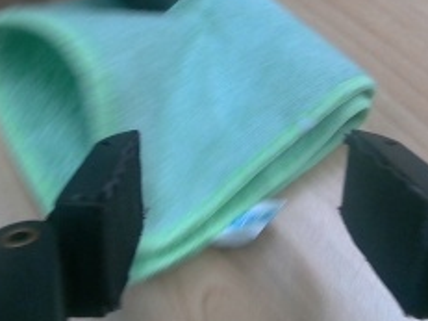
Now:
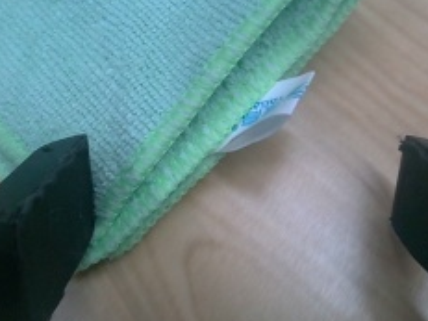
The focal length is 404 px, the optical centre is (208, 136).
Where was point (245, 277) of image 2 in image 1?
[243, 316]
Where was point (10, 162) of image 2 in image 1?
hidden
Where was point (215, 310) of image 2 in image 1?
out of view
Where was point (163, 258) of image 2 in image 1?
[188, 297]
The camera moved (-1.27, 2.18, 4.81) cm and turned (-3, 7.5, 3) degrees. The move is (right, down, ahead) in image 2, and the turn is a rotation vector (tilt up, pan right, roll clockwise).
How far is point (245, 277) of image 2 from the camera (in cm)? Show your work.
Match in image 1: (243, 316)
Lens distortion: small
Corrected for the turn = (243, 316) rotated by (3, -7.5, -3) degrees = (198, 290)
Disparity in x = 198 - 245 = -47 px
Pixels from centre = 198 - 208 = -10 px
Depth = (focal length * move right - pixels from centre * move ahead) / disparity = (404 * (-1.27) - (-10) * 4.81) / (-47) = (-513.08 - (-48.1)) / (-47) = -464.98 / (-47) = 9.9 cm
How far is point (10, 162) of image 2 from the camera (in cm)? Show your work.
Match in image 1: hidden, so can't triangulate
Estimated depth ~ 9.8 cm
